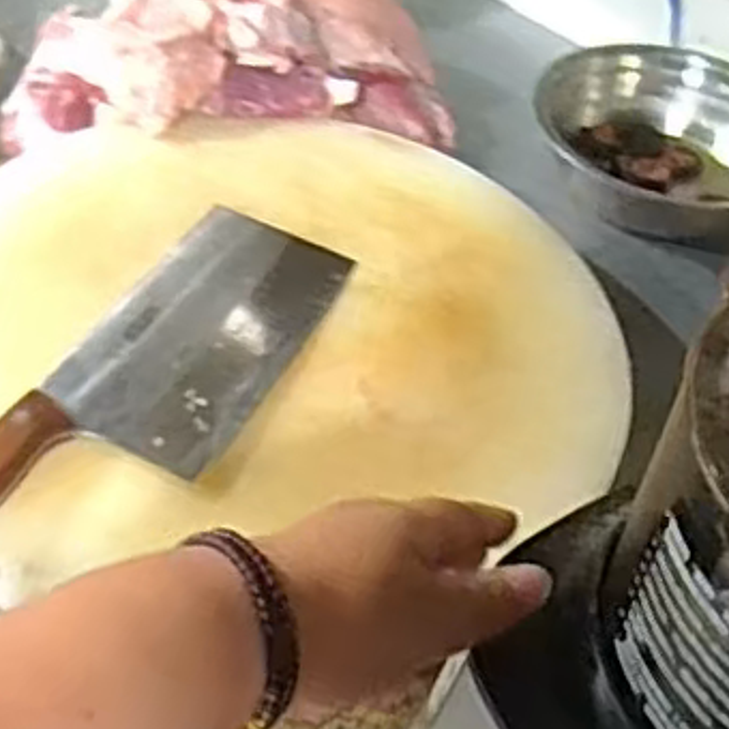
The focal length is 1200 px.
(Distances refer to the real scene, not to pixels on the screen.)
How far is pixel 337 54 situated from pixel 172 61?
0.135 meters

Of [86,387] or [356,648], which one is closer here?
[356,648]

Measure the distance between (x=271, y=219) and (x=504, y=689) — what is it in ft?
1.387

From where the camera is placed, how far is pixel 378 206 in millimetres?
767

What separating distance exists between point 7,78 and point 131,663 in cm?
70.6

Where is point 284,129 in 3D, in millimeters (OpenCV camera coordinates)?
(-55, -161, 809)

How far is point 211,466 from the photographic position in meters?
0.608

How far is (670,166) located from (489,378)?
1.052 feet

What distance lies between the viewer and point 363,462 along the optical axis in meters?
0.625

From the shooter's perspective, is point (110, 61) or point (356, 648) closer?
point (356, 648)

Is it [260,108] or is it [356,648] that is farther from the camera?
[260,108]

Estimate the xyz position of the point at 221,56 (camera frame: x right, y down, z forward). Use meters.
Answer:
(-0.099, -0.213, 0.815)

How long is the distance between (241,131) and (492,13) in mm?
390

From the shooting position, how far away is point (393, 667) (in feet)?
1.116

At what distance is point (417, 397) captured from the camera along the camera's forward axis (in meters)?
0.656

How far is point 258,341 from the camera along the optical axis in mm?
671

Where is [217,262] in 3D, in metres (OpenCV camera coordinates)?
(-0.088, -0.061, 0.712)

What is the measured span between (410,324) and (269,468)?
138mm

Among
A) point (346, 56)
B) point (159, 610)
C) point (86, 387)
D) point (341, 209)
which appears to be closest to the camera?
point (159, 610)

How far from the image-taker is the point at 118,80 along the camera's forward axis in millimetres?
786

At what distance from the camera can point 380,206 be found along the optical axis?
30.23 inches

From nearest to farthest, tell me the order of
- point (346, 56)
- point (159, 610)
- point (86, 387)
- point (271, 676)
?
point (159, 610)
point (271, 676)
point (86, 387)
point (346, 56)

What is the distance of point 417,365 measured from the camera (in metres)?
0.674
